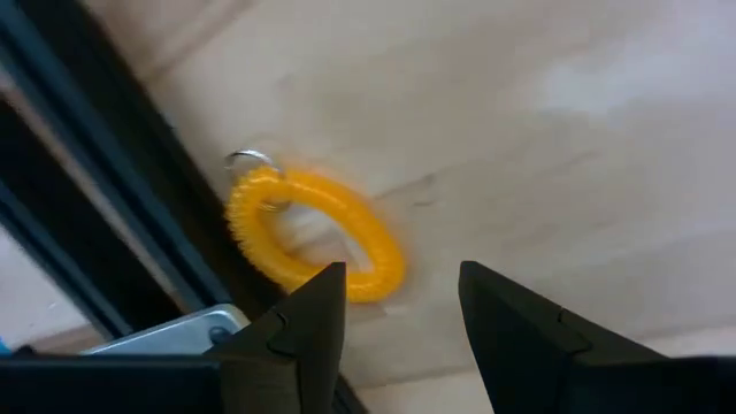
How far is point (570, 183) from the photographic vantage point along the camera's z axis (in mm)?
101

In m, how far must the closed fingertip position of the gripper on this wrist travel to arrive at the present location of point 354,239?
0.022

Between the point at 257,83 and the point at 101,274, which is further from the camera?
the point at 101,274

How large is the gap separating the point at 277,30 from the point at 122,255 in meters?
0.104

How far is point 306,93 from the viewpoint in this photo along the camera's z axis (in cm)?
10.7

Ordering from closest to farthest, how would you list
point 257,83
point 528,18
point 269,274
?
1. point 528,18
2. point 257,83
3. point 269,274

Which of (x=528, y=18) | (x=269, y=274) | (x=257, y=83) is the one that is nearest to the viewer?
(x=528, y=18)

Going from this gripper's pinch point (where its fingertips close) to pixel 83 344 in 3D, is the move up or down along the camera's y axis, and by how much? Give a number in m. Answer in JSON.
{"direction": "down", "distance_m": 0.049}

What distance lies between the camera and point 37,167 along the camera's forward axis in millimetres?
127

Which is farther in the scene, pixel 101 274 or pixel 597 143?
pixel 101 274

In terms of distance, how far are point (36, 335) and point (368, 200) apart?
0.206 m

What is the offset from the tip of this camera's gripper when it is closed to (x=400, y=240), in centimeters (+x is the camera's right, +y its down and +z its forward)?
(-0.1, -0.9, 1.2)

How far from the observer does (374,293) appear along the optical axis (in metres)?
0.126

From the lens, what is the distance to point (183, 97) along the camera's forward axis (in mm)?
116

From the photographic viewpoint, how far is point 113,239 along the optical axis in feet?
0.459

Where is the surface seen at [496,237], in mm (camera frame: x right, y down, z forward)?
(38, 8, 113)

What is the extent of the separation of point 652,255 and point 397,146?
79 millimetres

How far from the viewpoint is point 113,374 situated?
0.035 metres

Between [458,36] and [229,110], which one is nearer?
[458,36]

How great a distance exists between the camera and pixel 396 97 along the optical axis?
4.01 inches

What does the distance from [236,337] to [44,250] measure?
0.388 feet

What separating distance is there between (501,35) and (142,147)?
107 millimetres

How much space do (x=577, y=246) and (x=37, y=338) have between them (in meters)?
0.261

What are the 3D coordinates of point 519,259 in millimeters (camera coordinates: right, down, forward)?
(46, 15, 115)

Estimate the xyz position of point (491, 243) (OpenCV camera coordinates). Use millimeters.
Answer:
(37, 10, 114)

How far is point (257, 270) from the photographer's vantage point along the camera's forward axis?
13.2 centimetres

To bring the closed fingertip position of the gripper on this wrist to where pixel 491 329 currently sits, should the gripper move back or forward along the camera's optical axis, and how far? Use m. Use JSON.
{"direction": "back", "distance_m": 0.025}
